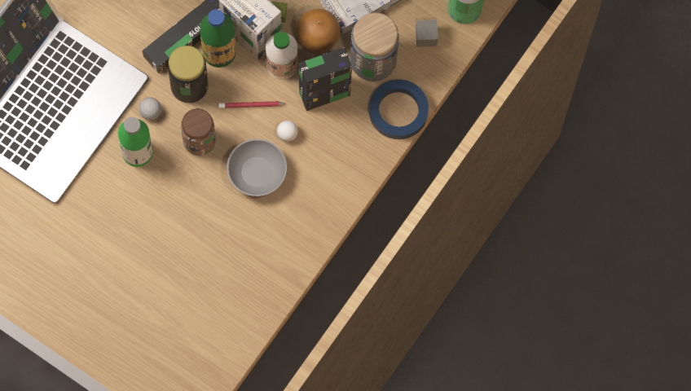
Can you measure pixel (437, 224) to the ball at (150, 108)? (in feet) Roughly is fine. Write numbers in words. Two feet
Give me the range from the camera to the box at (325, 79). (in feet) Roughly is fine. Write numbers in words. Sixteen feet
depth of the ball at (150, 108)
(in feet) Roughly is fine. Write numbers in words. Sixteen feet
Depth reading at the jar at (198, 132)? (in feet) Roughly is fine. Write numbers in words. Sixteen feet
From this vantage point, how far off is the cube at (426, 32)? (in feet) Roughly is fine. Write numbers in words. Sixteen feet
